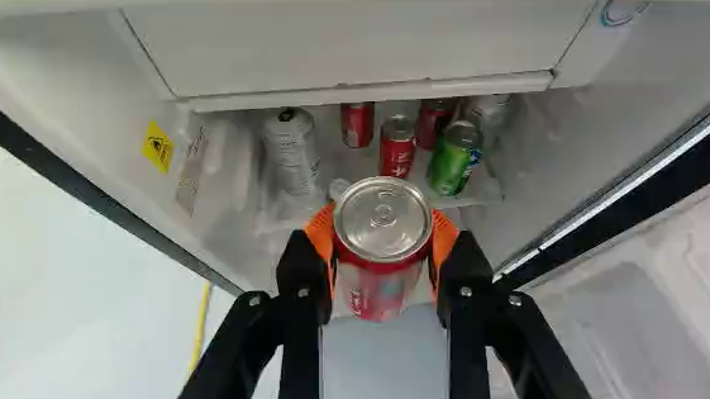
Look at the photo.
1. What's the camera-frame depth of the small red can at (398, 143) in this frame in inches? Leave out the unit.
16.9
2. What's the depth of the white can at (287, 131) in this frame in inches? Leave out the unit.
14.1
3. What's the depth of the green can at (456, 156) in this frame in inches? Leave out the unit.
16.2
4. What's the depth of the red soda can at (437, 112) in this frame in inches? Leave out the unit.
18.6
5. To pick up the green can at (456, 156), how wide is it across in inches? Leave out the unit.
2.4
